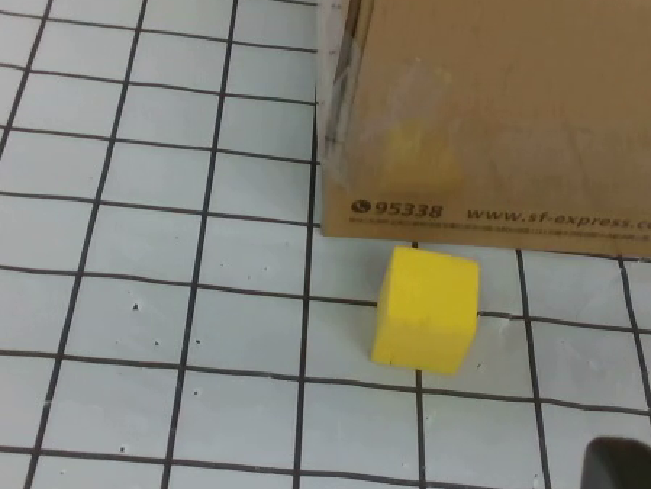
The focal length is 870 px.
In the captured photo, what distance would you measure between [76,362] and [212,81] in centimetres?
17.9

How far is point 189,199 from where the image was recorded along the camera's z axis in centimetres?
41.1

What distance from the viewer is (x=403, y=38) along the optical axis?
0.30 m

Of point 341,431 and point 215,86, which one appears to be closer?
point 341,431

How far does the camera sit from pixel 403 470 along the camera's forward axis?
33.9 cm

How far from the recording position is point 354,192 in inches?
14.74

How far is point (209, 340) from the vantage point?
36.5 centimetres

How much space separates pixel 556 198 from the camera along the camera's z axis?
37.7cm

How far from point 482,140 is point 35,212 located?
20.0cm

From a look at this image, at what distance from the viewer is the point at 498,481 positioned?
0.34 m

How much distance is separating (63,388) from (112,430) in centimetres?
2.7

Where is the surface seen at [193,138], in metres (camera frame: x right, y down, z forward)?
(-0.066, -0.053, 0.436)

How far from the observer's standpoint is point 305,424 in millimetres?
346

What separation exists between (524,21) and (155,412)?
7.80 inches

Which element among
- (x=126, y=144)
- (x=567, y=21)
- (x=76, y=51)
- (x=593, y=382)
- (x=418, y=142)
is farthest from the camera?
(x=76, y=51)

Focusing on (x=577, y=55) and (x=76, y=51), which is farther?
(x=76, y=51)

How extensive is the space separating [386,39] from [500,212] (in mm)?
117

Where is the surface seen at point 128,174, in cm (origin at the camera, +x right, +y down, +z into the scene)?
(-9.4, -3.3, 41.7)

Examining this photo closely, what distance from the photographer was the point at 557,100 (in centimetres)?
32.7

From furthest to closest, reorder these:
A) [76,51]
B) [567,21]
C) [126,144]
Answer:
[76,51] > [126,144] > [567,21]

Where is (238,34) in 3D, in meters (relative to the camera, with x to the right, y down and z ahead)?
(-0.048, -0.116, 0.489)

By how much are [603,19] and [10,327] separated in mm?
253

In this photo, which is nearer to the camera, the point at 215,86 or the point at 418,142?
the point at 418,142
